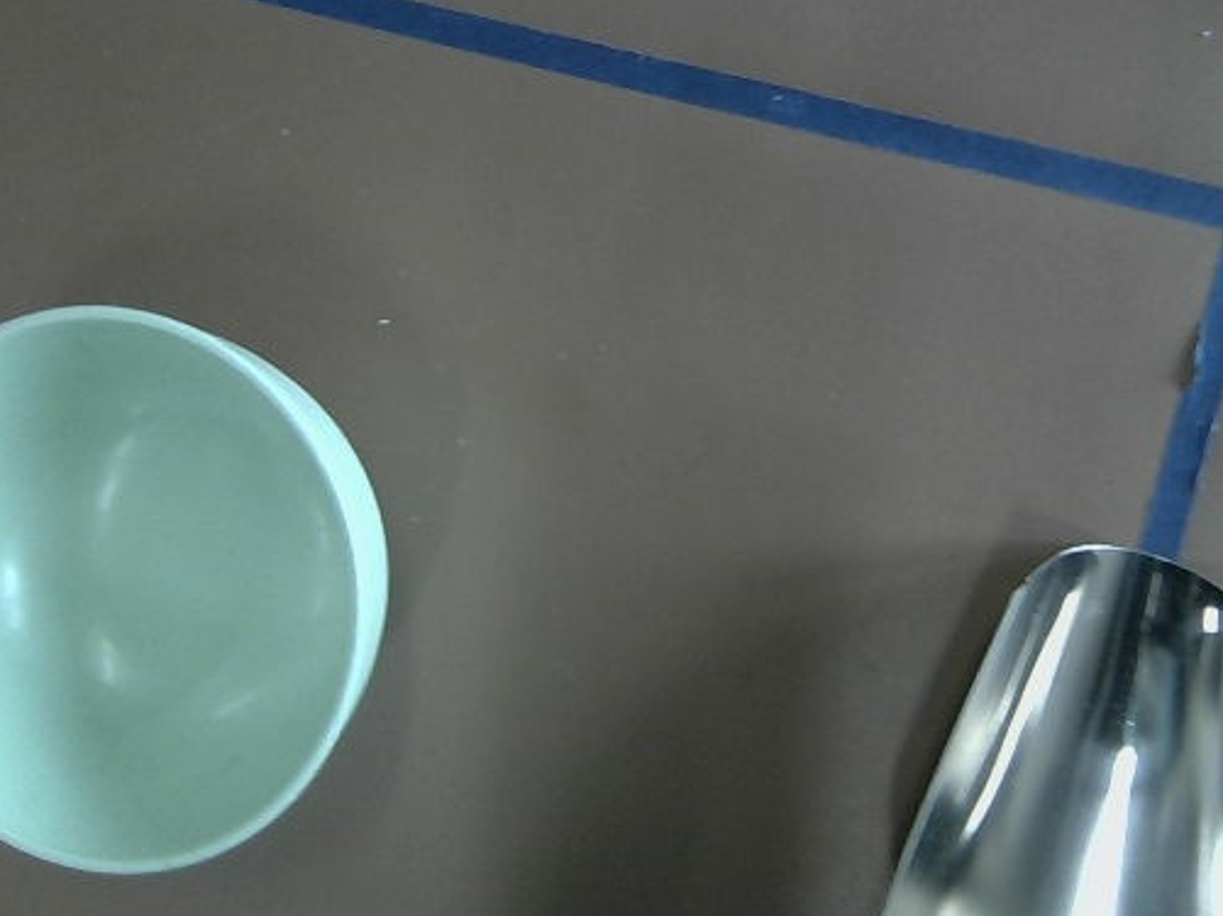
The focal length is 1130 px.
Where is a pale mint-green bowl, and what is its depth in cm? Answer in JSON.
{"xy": [157, 560], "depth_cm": 31.5}
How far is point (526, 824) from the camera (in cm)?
31.2
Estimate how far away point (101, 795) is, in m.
0.296
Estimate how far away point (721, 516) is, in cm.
30.2
